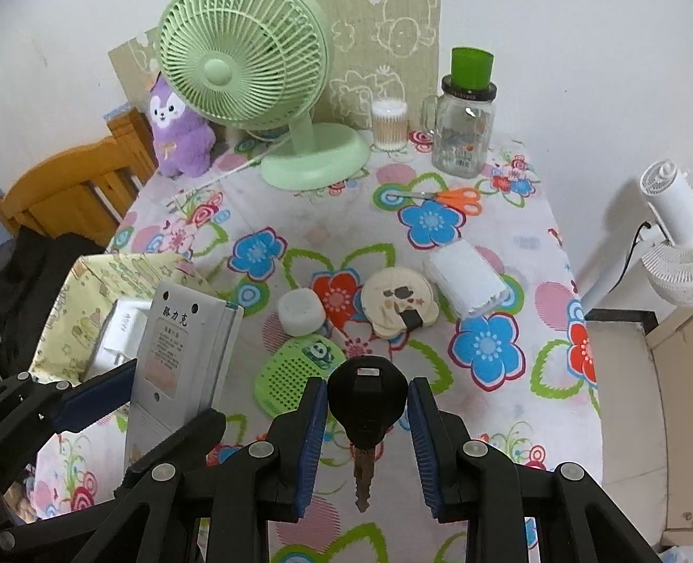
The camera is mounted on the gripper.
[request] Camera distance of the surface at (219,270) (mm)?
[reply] 386 millimeters
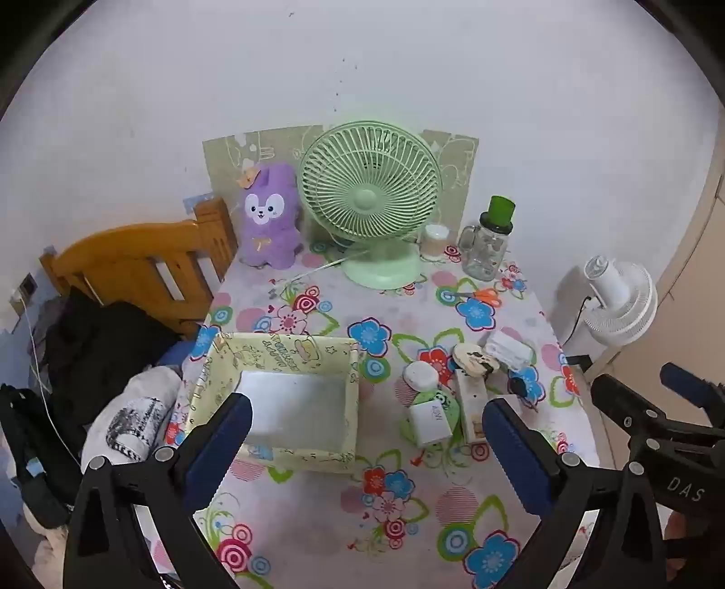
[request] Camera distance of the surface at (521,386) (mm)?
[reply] 405 millimeters
